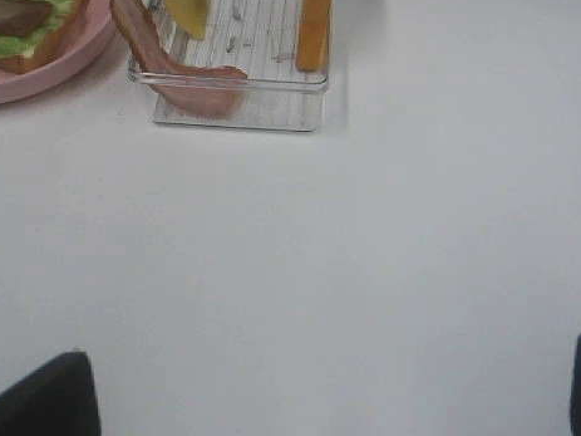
Prompt: From where this photo was taken, how far away is the surface at column 60, row 114?
Response: 0.459 m

Prompt: The surface at column 328, row 231 further away than the surface at column 334, row 390? Reply YES or NO.
Response: YES

Prompt: The surface at column 290, row 297 — depth?
Response: 0.375 m

Prompt: Find out if the surface at column 178, row 346 is farther than 0.6 m from the camera
Reply YES or NO.
Response: NO

Prompt: Depth estimate for the surface at column 547, row 295, please.
Response: 0.377 m

Prompt: how far is the surface at column 60, row 114 from the surface at column 328, row 231 in real life
Response: 0.212 m

